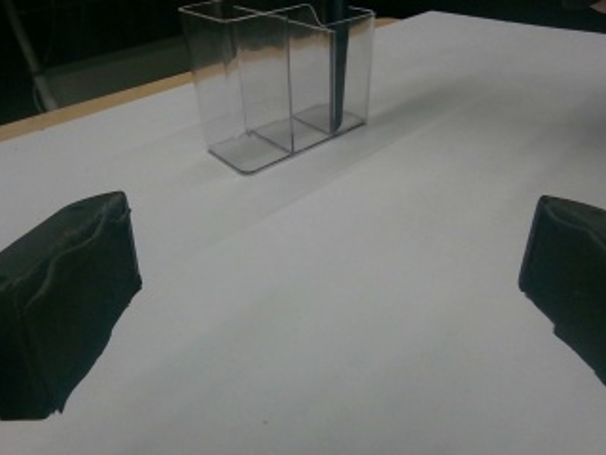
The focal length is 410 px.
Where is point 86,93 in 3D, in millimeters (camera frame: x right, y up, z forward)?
(-857, 528, 1608)

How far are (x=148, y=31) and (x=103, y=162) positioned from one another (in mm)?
1648

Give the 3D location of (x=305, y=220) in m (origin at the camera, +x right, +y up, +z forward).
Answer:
(0.002, 0.004, 0.251)

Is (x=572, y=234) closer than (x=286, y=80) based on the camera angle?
Yes

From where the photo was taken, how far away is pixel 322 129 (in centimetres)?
32.2

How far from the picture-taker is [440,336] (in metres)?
0.182

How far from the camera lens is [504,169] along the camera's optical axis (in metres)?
0.290

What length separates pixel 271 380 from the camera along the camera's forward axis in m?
0.168

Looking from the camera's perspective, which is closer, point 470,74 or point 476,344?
point 476,344

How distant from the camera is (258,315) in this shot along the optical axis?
0.640ft

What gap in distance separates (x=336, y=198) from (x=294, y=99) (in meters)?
0.078

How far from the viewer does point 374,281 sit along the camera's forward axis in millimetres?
209

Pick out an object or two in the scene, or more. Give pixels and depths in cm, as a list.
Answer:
- organizer (277, 86): 27.2 cm

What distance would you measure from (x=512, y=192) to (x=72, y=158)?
330 millimetres

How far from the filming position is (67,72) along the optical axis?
1.527m

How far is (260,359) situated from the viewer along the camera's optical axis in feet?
0.576

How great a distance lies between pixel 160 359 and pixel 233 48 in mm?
178
